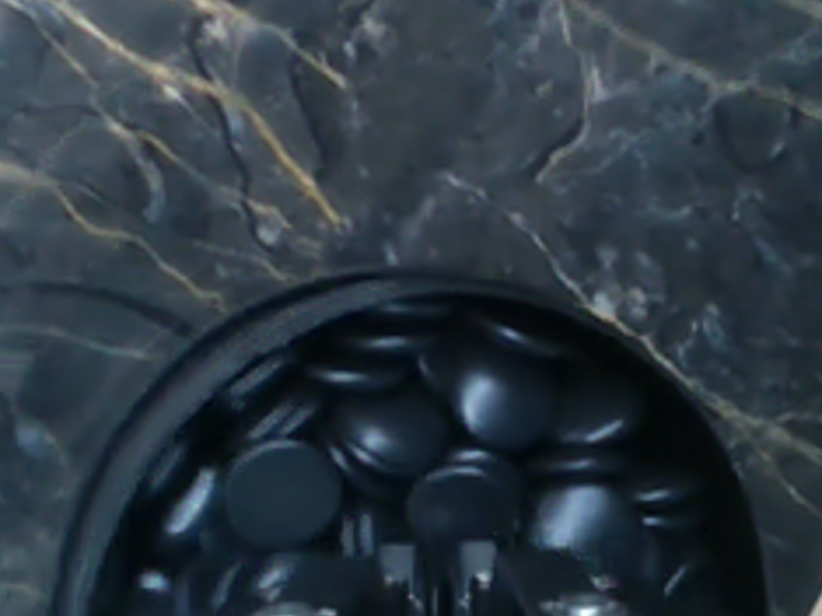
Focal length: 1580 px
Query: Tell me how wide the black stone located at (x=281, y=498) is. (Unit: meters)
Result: 0.019 m
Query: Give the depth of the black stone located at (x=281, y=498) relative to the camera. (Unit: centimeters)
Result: 27.7 cm
